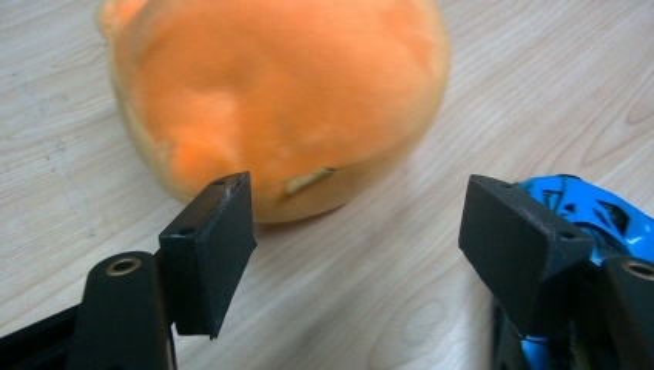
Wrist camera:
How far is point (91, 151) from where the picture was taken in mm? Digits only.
202
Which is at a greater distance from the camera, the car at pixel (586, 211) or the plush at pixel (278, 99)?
car
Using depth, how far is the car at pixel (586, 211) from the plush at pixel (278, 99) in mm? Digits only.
149
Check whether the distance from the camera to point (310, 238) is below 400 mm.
yes
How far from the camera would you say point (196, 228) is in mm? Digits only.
68
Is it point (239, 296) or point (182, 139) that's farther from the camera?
point (239, 296)
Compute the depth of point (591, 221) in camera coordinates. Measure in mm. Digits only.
152
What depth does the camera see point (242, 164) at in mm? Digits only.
122
